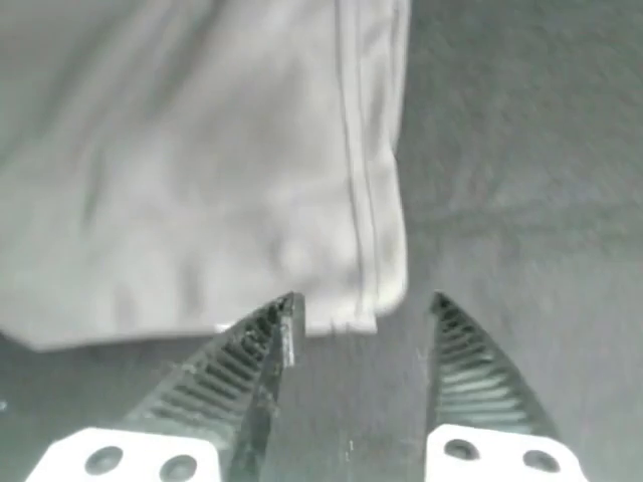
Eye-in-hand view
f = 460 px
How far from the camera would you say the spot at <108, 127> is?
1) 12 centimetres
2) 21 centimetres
2
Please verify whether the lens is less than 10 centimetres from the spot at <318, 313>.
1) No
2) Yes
1
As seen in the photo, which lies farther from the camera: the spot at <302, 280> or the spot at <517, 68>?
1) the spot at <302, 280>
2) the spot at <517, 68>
1
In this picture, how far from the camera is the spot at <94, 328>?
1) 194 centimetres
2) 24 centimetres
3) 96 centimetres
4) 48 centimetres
2
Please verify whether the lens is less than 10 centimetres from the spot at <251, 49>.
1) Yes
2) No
2
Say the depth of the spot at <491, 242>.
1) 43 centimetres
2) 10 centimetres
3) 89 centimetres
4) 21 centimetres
4
